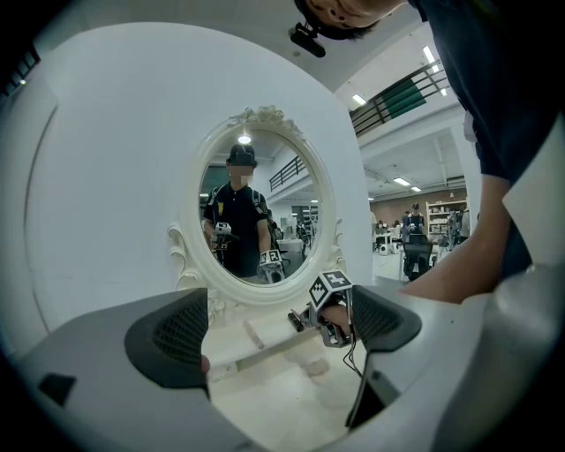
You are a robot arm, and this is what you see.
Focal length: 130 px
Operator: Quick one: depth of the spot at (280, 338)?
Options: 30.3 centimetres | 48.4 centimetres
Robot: 30.3 centimetres
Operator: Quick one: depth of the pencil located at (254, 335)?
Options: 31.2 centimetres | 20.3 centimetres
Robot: 31.2 centimetres
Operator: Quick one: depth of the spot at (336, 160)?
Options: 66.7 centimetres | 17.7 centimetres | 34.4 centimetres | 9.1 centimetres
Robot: 66.7 centimetres
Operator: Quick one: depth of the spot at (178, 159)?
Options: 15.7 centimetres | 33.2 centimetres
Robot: 33.2 centimetres
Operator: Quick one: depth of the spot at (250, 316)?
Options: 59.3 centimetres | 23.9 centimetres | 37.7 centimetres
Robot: 37.7 centimetres
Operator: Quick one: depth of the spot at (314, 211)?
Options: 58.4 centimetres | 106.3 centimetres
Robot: 58.4 centimetres
